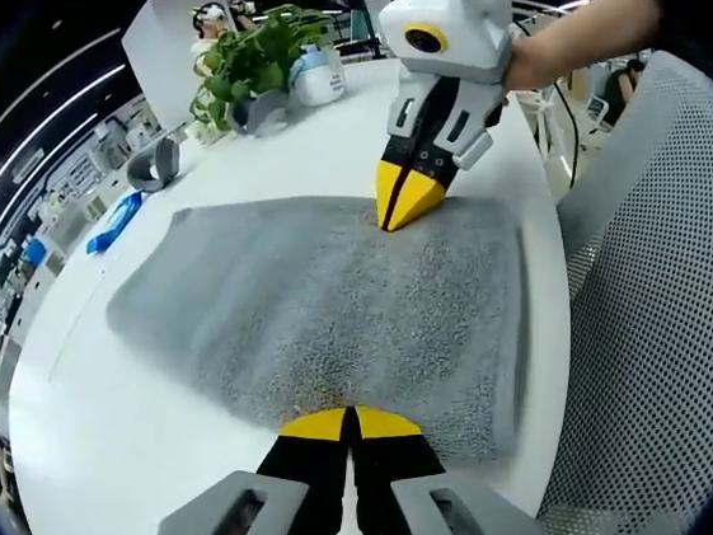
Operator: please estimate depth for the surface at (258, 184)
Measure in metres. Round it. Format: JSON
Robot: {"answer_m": 0.32}
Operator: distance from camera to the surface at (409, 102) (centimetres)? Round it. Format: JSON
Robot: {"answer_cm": 17}
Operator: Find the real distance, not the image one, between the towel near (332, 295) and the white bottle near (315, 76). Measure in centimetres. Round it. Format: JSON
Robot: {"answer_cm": 55}
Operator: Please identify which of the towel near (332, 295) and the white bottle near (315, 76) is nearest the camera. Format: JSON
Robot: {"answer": "towel"}
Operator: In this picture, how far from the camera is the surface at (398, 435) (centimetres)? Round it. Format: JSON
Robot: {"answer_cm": 8}
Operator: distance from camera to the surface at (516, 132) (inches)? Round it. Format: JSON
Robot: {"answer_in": 12}
